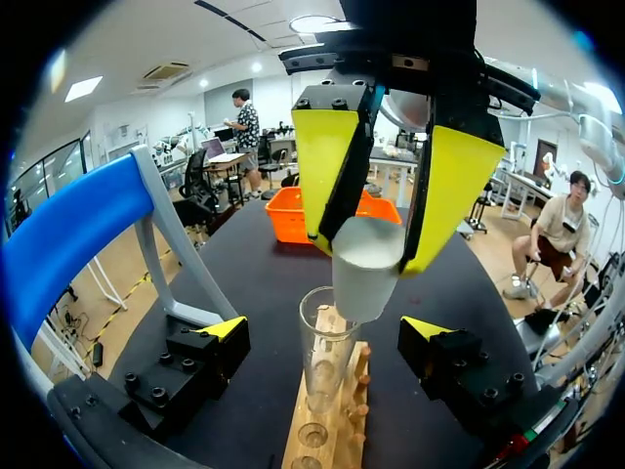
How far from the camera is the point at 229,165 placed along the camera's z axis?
5.388 feet

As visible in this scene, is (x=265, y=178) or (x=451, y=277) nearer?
(x=451, y=277)

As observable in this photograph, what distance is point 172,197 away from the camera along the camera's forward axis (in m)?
3.25

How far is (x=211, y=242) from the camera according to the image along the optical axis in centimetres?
47.5

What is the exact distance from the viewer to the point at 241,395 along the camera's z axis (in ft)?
0.62

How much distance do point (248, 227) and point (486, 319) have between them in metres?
0.59

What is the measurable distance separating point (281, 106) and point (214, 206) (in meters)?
4.07

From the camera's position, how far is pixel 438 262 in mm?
408

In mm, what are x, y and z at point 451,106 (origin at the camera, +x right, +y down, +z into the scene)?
(53, -57, 59)

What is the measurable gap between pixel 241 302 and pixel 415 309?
0.954ft

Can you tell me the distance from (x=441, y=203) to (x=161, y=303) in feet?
1.45

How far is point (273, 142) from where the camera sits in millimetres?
3410

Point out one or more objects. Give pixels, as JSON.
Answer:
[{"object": "clear glass test tube", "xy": [324, 353]}, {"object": "smooth white stopper", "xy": [364, 277]}]

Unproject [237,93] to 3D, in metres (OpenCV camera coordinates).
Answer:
(-1.103, -1.968, 2.003)

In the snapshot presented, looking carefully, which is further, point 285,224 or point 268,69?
point 268,69

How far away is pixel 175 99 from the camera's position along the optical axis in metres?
3.23

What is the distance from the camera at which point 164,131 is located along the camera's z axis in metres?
3.28

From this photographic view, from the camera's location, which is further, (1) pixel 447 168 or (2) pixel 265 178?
(2) pixel 265 178
